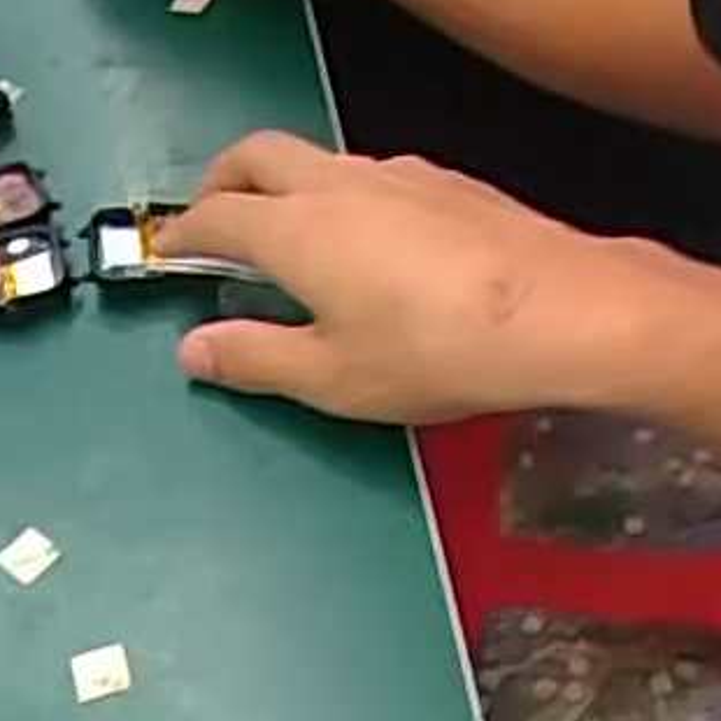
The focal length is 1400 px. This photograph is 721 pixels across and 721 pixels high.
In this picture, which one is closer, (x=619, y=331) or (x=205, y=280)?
(x=619, y=331)

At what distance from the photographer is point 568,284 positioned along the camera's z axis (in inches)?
15.81

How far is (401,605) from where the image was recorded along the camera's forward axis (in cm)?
40.2

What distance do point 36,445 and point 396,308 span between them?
131 millimetres

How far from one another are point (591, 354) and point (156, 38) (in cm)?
32.3

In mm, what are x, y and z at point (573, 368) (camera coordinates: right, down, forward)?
(59, 3, 403)

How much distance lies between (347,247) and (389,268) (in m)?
0.016

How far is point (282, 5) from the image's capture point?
62.4 cm

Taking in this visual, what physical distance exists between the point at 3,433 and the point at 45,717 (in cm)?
10.8

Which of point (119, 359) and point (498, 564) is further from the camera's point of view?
point (498, 564)

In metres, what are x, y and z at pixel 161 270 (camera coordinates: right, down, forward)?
(-0.068, -0.031, 0.477)

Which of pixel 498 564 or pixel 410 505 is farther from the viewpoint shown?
pixel 498 564

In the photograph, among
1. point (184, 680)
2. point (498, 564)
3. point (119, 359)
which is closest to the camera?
point (184, 680)

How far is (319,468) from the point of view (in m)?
0.436

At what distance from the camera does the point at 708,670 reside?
1233 millimetres

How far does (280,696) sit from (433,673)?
0.141 ft

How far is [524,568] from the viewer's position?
1.211m

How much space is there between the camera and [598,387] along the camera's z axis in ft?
1.326

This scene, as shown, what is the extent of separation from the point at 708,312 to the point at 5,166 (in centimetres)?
27.4

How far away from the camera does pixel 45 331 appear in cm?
48.6

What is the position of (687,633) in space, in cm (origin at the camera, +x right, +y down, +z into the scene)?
(28.4, 24.0, 125.2)

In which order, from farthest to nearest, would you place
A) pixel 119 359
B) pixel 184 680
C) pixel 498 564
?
pixel 498 564
pixel 119 359
pixel 184 680

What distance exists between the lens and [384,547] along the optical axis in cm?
41.6
